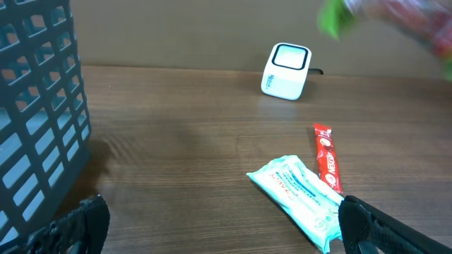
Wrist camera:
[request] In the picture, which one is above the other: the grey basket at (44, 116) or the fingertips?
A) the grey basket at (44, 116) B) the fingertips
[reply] A
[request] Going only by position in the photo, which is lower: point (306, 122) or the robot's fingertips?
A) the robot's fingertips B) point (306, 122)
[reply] A
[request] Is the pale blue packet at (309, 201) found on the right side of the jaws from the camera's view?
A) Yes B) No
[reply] A
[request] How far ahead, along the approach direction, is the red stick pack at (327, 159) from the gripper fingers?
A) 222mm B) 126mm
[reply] A
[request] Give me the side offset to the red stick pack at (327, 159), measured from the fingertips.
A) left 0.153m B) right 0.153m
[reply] B
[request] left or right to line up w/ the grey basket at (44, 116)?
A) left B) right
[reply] A
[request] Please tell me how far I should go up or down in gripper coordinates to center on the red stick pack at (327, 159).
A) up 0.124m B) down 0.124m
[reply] B
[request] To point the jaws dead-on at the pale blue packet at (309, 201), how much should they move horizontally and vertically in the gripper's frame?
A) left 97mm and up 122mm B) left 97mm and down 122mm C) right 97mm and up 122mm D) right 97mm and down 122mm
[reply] D
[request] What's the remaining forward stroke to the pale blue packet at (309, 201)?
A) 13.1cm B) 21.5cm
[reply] A
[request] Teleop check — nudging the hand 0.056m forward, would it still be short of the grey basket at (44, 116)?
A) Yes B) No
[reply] A
